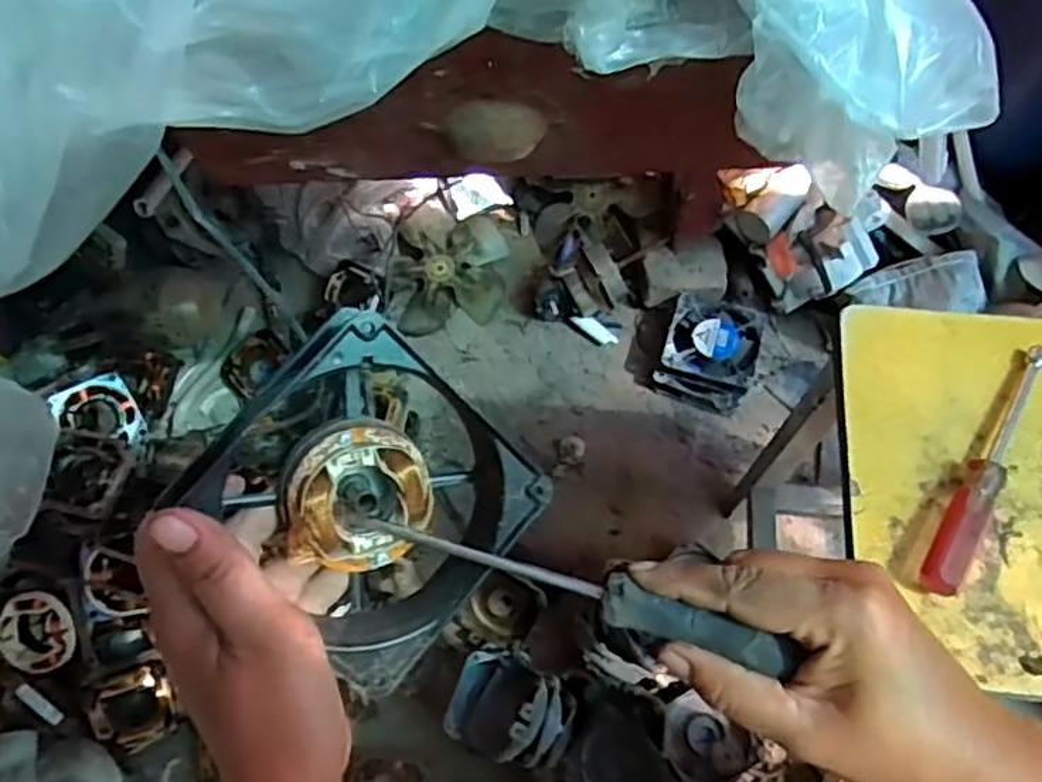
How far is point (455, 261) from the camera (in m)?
1.036
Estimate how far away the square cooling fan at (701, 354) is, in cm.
98.3
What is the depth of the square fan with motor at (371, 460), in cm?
33.5
